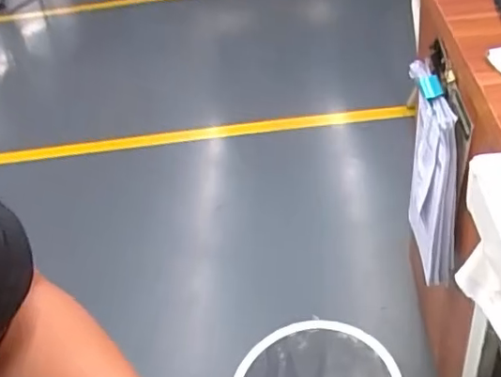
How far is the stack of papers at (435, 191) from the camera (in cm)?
92.1
